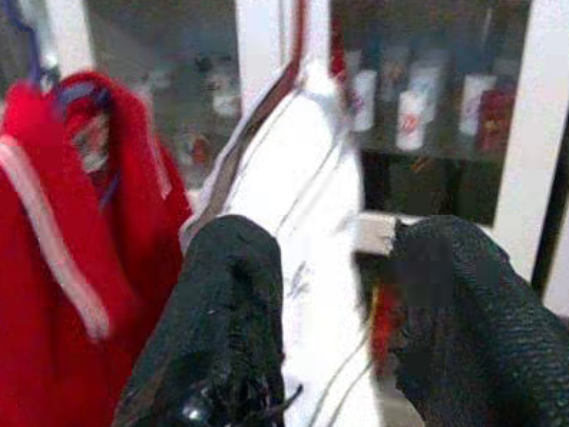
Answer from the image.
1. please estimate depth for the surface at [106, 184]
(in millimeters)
about 327 millimetres
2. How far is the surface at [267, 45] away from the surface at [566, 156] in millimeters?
about 421 millimetres
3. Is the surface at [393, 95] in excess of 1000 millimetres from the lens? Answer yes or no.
no
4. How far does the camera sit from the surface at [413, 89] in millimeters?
about 808 millimetres
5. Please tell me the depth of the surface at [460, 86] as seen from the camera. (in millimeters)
about 813 millimetres
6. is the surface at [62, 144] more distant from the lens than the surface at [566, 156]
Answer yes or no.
no
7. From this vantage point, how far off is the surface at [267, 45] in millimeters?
about 768 millimetres
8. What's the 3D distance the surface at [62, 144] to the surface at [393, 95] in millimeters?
about 639 millimetres
